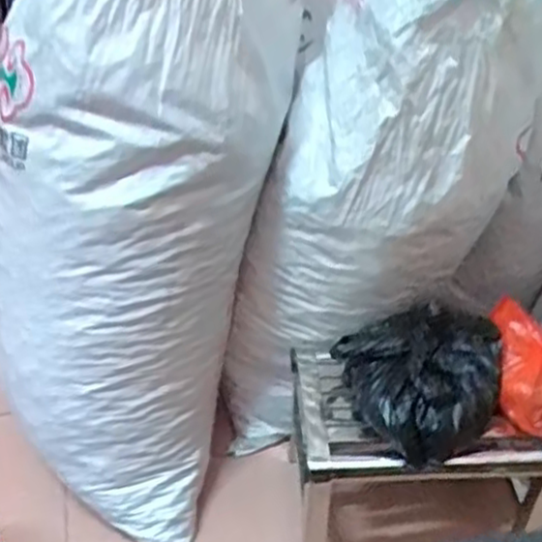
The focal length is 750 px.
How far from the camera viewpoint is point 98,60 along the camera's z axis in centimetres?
72.1

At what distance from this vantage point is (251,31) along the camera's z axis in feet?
2.52

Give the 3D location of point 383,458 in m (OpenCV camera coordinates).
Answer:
(0.121, 0.202, 0.804)

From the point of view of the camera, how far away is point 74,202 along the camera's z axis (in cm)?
77.0

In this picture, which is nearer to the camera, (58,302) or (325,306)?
(58,302)

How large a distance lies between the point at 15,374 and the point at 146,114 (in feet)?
1.17

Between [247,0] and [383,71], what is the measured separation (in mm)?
153

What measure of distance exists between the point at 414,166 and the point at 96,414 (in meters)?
0.46

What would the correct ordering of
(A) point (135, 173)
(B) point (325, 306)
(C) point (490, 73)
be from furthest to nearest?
(B) point (325, 306)
(A) point (135, 173)
(C) point (490, 73)

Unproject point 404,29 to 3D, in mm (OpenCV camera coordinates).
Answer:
(122, -222, 698)

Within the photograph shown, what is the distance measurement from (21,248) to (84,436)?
0.24 metres

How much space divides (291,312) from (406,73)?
0.36m

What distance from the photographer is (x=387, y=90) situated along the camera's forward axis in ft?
2.43

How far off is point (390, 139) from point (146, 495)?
520 mm

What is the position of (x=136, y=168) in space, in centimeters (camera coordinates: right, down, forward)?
(-13.5, -10.2, 75.3)

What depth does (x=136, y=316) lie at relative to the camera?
82.6 centimetres

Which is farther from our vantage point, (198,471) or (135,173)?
(198,471)

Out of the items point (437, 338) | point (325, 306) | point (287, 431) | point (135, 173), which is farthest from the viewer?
point (287, 431)

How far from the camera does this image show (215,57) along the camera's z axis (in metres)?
0.76

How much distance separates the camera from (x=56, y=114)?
738mm

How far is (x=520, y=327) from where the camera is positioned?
2.874 ft

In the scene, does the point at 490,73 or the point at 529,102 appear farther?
the point at 529,102

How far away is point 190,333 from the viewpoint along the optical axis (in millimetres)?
879
